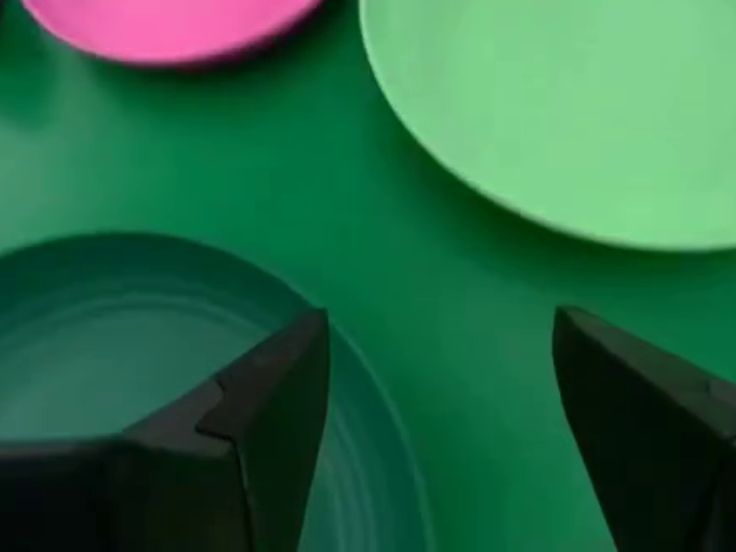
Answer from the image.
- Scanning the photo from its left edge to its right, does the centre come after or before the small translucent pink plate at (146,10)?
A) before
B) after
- B
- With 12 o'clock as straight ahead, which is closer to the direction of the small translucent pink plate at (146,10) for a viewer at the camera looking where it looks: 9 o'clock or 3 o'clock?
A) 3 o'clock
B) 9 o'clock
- B
